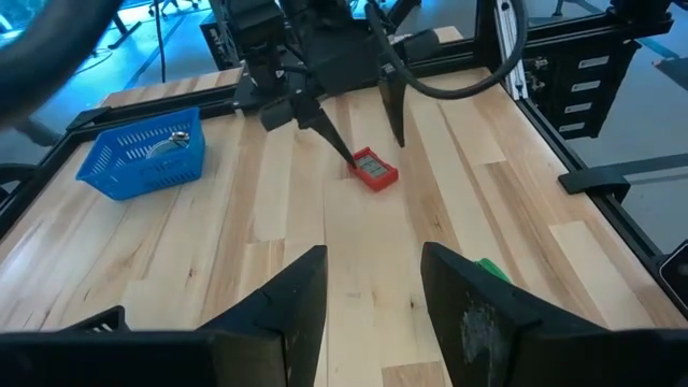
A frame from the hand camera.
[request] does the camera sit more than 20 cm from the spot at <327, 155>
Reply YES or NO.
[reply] YES.
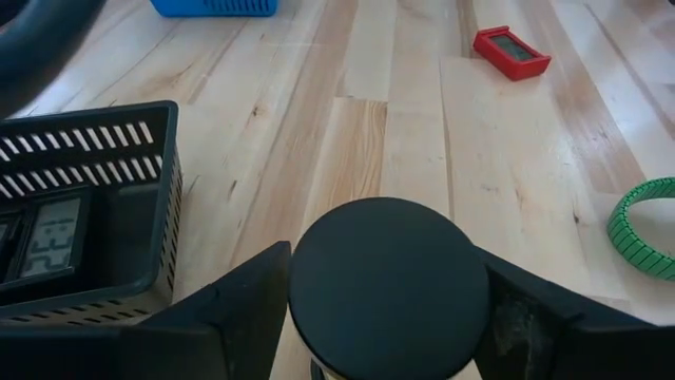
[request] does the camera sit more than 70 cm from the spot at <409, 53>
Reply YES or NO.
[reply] NO.
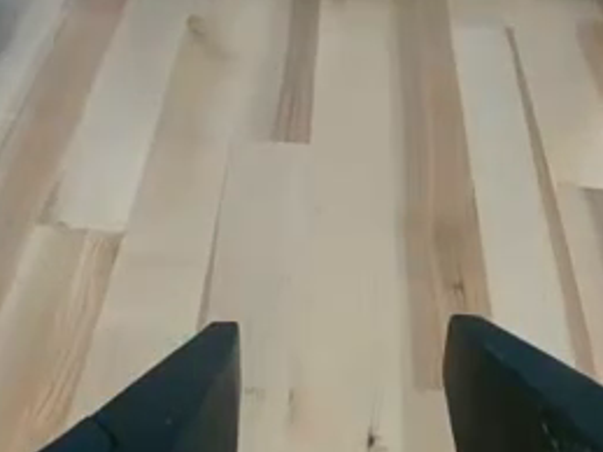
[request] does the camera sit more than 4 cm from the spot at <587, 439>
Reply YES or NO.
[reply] YES.
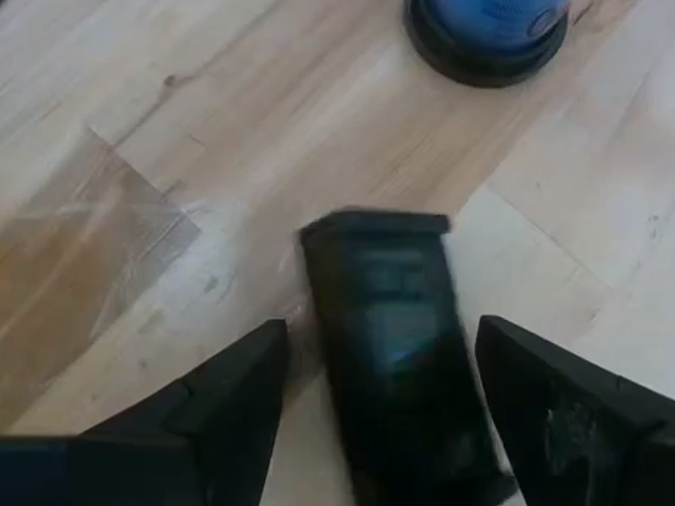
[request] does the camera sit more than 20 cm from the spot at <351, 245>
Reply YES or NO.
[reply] NO.
